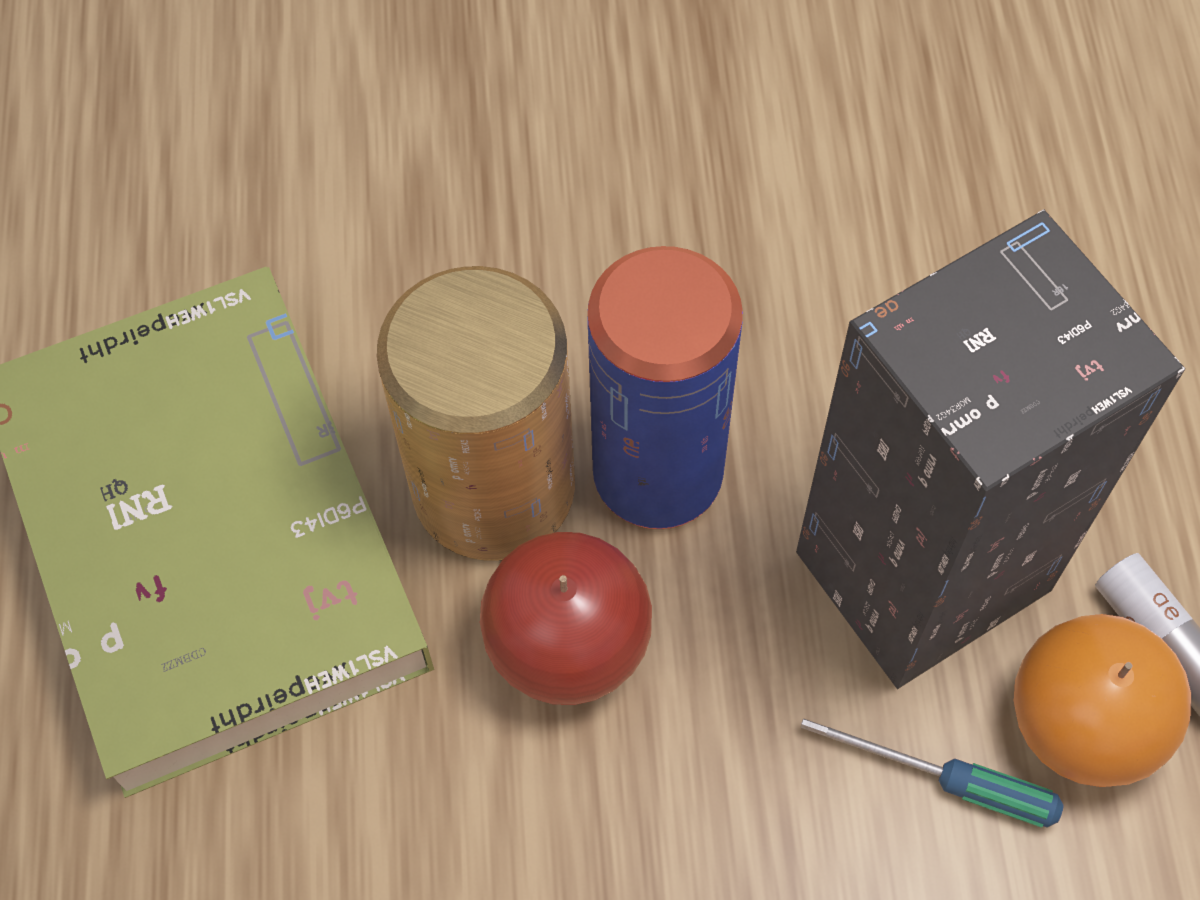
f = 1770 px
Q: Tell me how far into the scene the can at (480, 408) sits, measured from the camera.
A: The depth is 23.5 in.
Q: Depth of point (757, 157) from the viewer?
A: Maybe 31.0 in.
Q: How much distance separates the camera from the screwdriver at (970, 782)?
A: About 25.6 in from the camera.
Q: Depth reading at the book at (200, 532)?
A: The camera is 26.9 in from the book at (200, 532).
